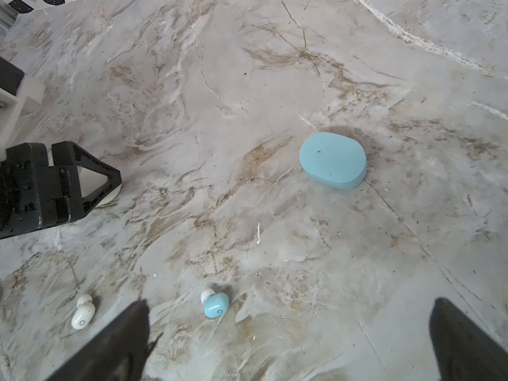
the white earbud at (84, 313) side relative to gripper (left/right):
left
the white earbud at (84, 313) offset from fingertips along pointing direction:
11.9 cm
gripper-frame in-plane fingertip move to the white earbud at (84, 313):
left by 19.5 cm and down by 16.5 cm
